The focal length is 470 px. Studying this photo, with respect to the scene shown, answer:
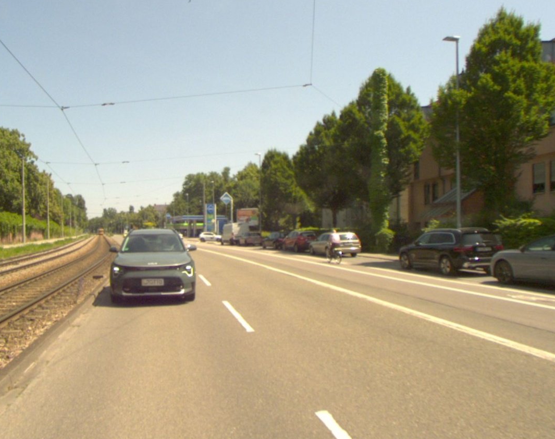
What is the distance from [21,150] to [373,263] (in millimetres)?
59093

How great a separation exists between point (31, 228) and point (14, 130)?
1778cm

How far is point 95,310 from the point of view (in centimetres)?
945

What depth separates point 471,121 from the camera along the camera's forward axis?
23074mm

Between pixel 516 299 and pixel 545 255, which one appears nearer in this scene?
pixel 516 299

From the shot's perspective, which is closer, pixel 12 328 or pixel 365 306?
pixel 12 328

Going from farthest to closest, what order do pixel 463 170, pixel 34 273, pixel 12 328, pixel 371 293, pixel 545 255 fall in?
pixel 463 170
pixel 34 273
pixel 545 255
pixel 371 293
pixel 12 328

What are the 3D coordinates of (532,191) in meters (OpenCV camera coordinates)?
(12.32, -1.33, 27.79)

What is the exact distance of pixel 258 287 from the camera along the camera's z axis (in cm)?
1356

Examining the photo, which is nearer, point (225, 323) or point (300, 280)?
point (225, 323)

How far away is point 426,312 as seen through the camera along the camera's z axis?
33.0 feet

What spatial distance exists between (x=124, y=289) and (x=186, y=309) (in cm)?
140

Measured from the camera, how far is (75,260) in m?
25.5

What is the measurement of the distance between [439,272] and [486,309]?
10.2 meters

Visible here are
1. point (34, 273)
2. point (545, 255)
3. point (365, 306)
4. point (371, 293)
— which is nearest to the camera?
point (365, 306)

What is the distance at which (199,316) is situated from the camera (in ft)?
29.6

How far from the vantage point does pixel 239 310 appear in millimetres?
9711

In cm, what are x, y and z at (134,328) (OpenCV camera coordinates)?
(-246, 184, 764)

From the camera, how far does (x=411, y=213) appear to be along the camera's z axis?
3993 cm

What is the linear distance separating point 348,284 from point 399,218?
28099 millimetres

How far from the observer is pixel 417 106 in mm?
33941

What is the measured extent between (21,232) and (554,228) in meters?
51.1

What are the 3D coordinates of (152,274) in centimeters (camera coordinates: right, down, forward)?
(-252, 109, 904)
